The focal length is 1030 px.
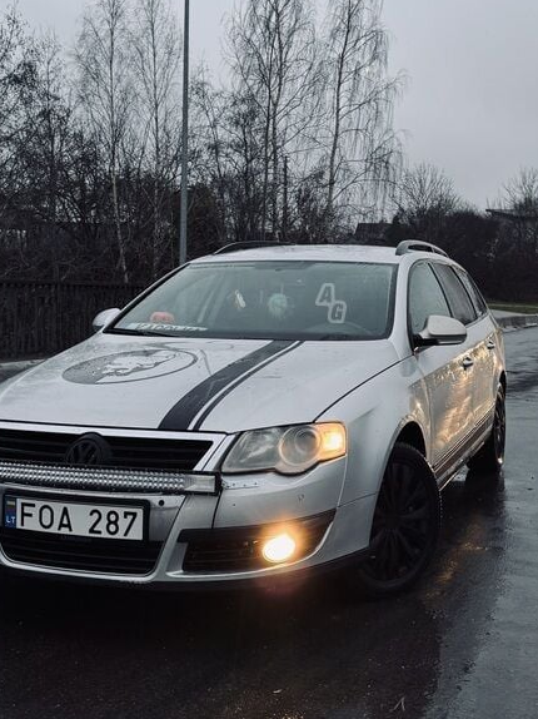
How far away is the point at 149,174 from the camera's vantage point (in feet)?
94.3

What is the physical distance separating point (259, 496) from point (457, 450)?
2.28 meters

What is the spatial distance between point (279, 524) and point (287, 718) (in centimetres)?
71

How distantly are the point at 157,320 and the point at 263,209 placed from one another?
2310cm

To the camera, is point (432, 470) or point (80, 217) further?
point (80, 217)

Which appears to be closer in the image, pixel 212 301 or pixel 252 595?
pixel 252 595

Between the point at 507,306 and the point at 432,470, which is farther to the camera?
the point at 507,306

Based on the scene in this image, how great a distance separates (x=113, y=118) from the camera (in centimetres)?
3211

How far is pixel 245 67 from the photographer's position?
31.3 m

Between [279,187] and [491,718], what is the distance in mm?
26623

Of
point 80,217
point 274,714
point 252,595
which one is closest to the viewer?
point 274,714

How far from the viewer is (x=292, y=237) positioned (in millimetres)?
28354

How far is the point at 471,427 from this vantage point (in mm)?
6227

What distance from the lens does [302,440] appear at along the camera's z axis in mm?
3952

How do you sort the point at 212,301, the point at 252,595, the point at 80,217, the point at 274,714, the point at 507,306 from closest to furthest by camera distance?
the point at 274,714, the point at 252,595, the point at 212,301, the point at 80,217, the point at 507,306

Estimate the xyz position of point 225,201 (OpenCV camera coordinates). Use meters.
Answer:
(-1.19, -4.40, 28.41)

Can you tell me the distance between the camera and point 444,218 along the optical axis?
56.6 metres

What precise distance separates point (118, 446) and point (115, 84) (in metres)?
30.8

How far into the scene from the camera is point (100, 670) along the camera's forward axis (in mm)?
3778

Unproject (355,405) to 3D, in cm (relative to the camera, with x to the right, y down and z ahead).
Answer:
(36, 19, 424)

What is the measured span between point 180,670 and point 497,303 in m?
49.9

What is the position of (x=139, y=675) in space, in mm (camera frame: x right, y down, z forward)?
(-453, 1110, 3726)

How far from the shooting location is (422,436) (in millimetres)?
4906
